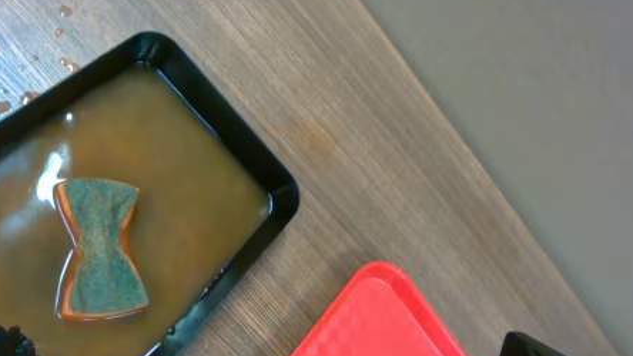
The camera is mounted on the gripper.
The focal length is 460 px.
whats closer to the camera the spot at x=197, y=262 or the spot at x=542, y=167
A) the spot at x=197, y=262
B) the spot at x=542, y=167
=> A
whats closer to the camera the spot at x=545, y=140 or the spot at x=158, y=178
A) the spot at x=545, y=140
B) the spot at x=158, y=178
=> B
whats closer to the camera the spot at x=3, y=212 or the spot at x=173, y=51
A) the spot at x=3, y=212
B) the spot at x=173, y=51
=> A
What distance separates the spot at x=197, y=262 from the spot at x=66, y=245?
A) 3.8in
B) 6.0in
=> A
